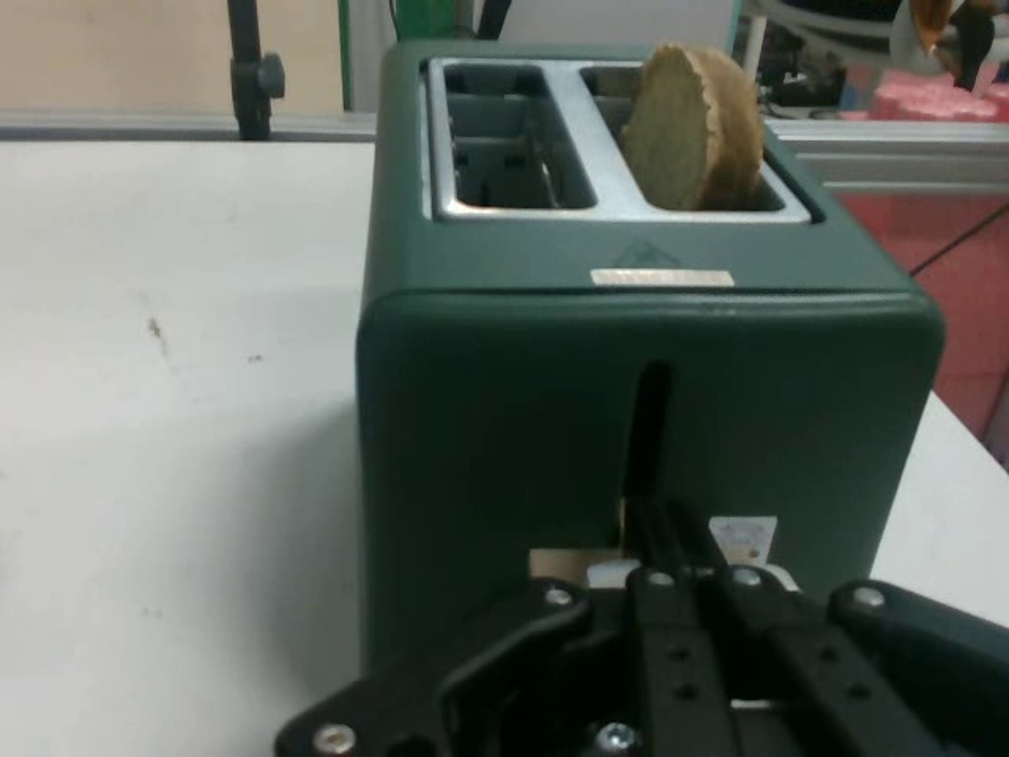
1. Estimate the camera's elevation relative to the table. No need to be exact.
It's 252 mm up.
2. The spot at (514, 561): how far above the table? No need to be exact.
Its height is 92 mm.
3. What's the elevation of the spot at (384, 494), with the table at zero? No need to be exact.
Its height is 114 mm.
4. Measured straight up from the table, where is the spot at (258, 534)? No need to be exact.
It's 0 mm up.
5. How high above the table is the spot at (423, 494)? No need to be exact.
It's 114 mm up.
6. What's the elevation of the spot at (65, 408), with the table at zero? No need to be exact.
Its height is 0 mm.
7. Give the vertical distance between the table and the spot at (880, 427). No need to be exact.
Its height is 129 mm.
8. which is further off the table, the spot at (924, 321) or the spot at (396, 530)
It's the spot at (924, 321).
